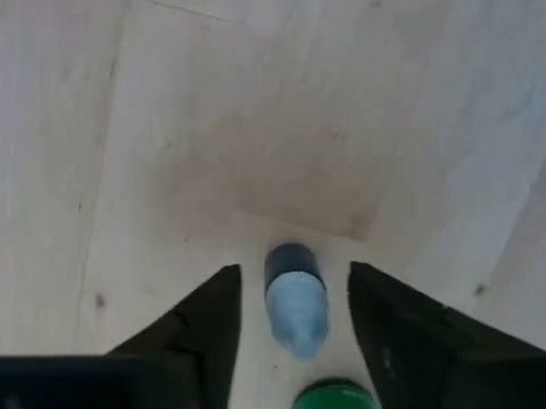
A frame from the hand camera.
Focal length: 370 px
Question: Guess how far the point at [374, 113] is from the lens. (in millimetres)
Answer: 115 millimetres

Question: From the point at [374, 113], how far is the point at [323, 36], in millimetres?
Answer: 28 millimetres

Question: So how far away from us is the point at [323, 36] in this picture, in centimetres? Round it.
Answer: 11 centimetres

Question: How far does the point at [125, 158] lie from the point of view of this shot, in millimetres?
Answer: 118 millimetres

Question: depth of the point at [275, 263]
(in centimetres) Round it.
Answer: 12 centimetres

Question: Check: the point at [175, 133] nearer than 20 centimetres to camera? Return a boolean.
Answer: true

